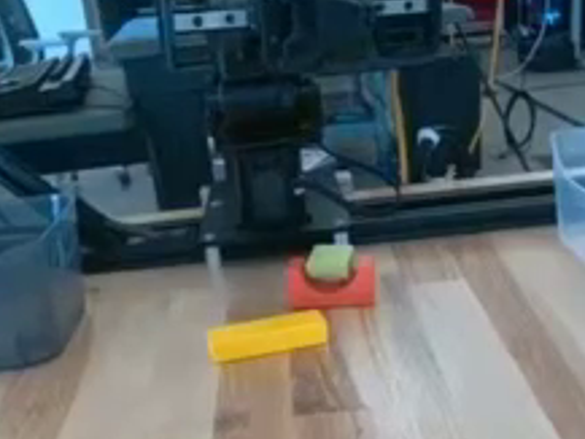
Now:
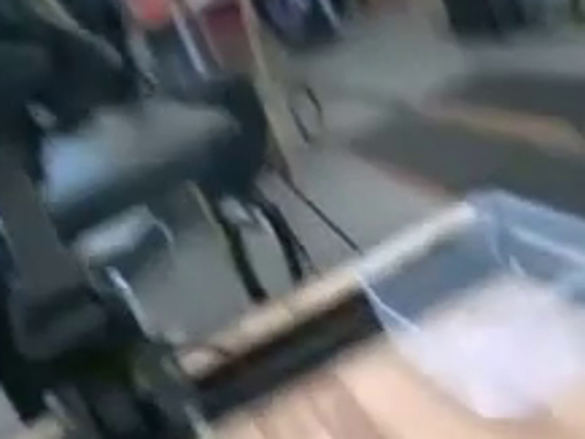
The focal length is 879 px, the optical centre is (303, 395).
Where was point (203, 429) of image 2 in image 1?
[343, 242]
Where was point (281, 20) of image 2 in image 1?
[528, 29]
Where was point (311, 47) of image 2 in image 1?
[546, 67]
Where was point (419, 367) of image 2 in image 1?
[579, 255]
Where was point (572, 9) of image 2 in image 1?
out of view
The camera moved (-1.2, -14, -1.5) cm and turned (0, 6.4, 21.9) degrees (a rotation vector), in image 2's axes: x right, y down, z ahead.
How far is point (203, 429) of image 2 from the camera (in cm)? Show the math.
Match in image 1: (343, 242)
Lens distortion: small
Corrected for the turn = (343, 242) rotated by (0, -6.4, -21.9) degrees = (187, 256)
Parallax in y = 256 - 429 = -173 px
Pixels from centre = 256 - 395 = -139 px
Depth = (focal length · move down - pixels from centre · move ahead) / parallax = (879 · (-14) - (-139) · (-1.5)) / (-173) = (-12306 - 208.5) / (-173) = -12514.5 / (-173) = 72.3 cm
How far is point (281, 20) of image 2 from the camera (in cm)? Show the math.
Match in image 1: (528, 29)
Lens distortion: small
Corrected for the turn = (528, 29) rotated by (0, -6.4, -21.9) degrees = (279, -5)
Parallax in y = -5 - 20 = -25 px
Pixels from centre = -5 - 395 = -400 px
Depth = (focal length · move down - pixels from centre · move ahead) / parallax = (879 · (-14) - (-400) · (-1.5)) / (-25) = (-12306 - 600) / (-25) = -12906 / (-25) = 516.2 cm
